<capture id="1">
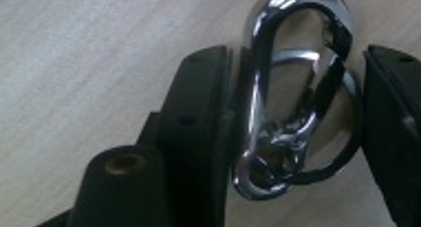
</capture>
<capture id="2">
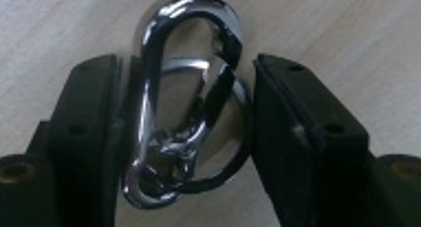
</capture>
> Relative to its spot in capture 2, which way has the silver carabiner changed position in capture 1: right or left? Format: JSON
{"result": "right"}
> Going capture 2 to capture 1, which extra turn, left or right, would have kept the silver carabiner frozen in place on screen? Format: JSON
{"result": "right"}
